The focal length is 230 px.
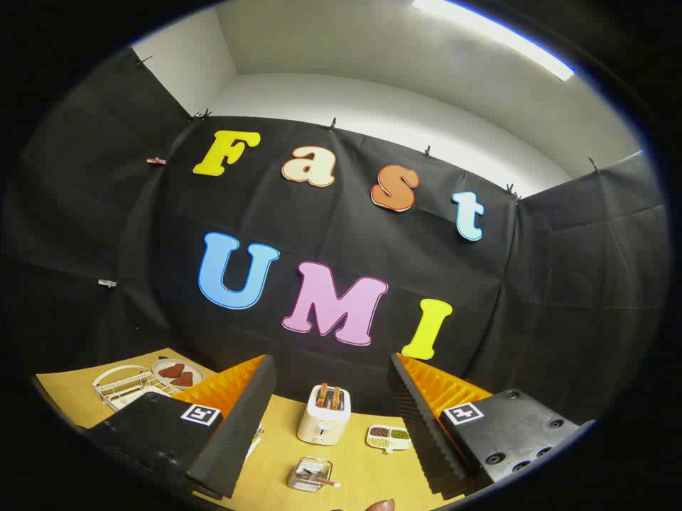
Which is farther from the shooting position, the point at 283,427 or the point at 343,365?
the point at 343,365

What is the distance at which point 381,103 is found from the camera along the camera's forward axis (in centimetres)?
114.1

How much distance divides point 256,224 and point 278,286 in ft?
0.950

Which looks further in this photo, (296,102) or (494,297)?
(296,102)

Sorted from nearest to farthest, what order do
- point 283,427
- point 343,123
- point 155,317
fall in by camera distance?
point 283,427, point 155,317, point 343,123

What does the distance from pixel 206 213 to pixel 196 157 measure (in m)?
0.400

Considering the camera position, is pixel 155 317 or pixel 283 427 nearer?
pixel 283 427

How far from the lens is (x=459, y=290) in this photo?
87.3 centimetres

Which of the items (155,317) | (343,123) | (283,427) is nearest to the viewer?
(283,427)

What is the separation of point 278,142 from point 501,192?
1.170 m

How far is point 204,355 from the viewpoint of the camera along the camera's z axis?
747 millimetres

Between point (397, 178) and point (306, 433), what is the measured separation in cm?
109.7

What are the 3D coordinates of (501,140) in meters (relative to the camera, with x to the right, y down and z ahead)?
(1.156, -0.968, 1.160)

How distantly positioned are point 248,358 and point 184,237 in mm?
632

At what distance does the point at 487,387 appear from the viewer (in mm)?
715

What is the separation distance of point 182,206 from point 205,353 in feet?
2.435

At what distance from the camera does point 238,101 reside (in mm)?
1109

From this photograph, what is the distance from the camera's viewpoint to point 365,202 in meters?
0.908

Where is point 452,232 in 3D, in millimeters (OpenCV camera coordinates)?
(480, -117, 915)

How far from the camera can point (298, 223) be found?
0.874 m

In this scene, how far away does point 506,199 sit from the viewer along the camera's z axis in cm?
98.0

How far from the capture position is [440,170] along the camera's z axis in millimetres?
969

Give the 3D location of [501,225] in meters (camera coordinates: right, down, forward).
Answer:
(0.789, -0.180, 0.943)
